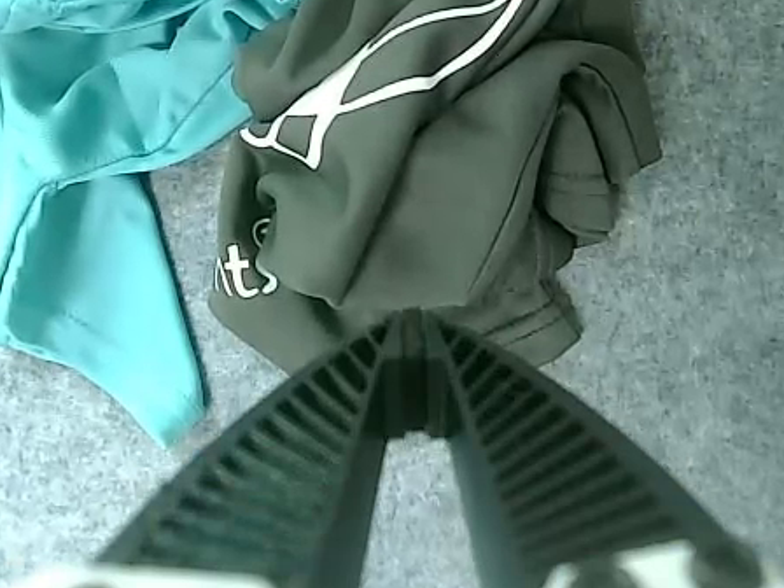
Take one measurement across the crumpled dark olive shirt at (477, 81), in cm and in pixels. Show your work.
True size ~ 11.4 cm
Edge pixels: (237, 88), (645, 77)
Size in pixels = sqrt((645 - 237)**2 + (88 - 77)**2) = 408 px
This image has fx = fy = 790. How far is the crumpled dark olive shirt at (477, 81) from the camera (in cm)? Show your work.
Distance from the camera = focal length * true size / size in pixels = 790 * 11.4 / 408 = 22.1 cm
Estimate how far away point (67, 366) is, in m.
0.259
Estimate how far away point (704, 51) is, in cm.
24.3
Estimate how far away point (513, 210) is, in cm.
21.1
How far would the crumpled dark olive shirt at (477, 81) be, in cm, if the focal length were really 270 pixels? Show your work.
Distance from the camera = focal length * true size / size in pixels = 270 * 11.4 / 408 = 7.5 cm
